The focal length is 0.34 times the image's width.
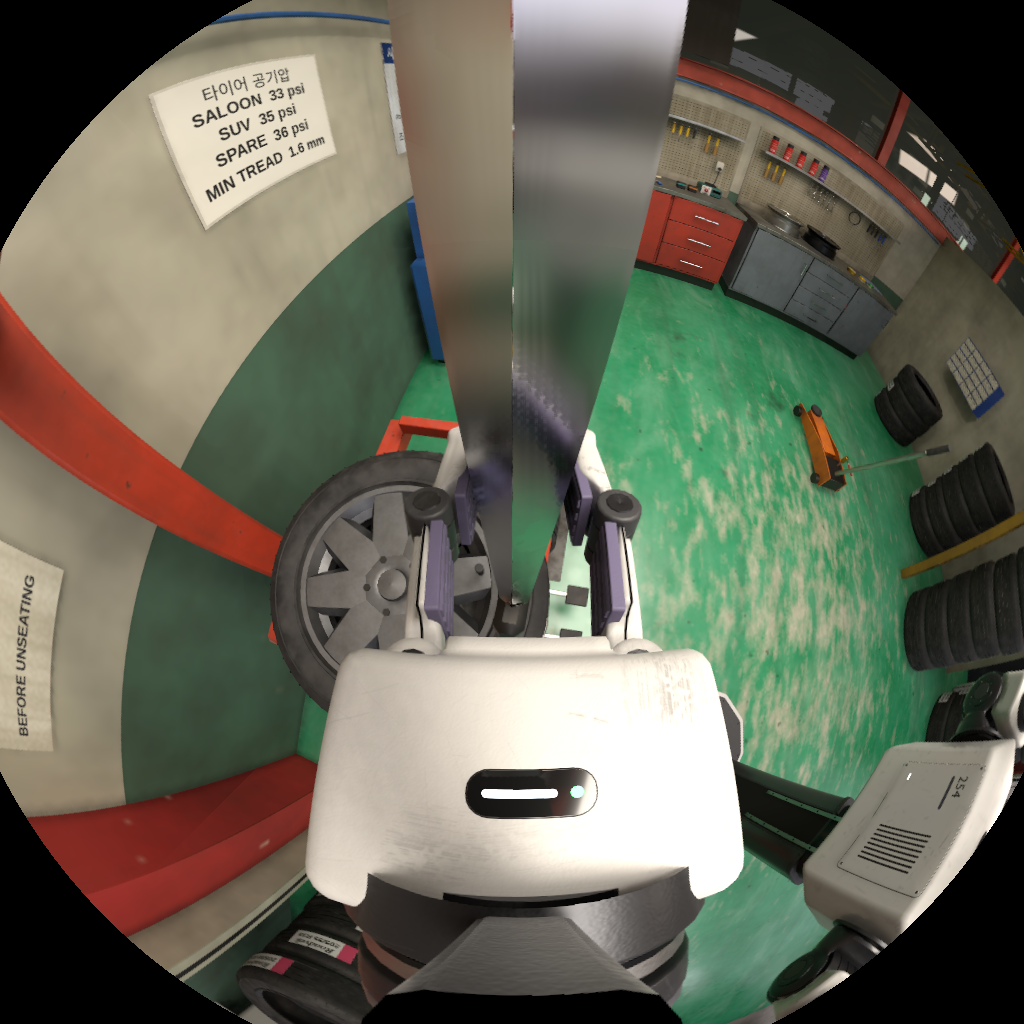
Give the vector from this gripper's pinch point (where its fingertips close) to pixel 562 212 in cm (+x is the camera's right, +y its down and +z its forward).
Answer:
(0.2, -1.8, -10.7)

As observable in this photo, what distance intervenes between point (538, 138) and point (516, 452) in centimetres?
6.1

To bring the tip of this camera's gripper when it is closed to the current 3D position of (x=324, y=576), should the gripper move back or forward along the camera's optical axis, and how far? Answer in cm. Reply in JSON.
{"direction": "forward", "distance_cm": 45.7}

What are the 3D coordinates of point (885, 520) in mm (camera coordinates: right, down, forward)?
(2838, 65, 1520)

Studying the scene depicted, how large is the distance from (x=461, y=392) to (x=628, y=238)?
0.151ft

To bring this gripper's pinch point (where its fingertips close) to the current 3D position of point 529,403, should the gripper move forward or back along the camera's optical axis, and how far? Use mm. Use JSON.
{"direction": "back", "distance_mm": 74}

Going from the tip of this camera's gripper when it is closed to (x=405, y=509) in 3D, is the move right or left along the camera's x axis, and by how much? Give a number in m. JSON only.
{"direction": "left", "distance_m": 0.036}

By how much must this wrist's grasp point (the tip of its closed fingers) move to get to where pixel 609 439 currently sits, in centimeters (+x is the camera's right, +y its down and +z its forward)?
(49.5, -35.4, 156.1)

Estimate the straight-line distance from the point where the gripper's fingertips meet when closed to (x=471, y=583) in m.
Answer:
0.48

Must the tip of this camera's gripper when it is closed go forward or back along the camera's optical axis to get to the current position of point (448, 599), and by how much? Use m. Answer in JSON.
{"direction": "back", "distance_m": 0.041}

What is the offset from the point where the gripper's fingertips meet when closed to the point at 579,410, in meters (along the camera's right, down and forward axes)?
(0.010, -0.005, -0.067)

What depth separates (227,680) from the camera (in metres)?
0.75

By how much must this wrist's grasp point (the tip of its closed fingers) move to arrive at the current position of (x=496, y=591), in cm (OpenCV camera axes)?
(-3.0, 15.2, 44.4)

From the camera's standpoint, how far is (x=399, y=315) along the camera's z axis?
1500mm

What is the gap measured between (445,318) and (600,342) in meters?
0.03

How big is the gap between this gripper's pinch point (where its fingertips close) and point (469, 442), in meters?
0.05

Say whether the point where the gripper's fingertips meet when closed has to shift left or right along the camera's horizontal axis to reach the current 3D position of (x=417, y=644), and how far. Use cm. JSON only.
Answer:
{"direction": "left", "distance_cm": 2.4}

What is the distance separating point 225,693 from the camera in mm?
730

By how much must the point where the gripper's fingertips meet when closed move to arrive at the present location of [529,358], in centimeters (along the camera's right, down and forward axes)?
(-0.1, -0.8, -8.5)

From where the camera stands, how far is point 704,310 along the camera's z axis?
2226mm
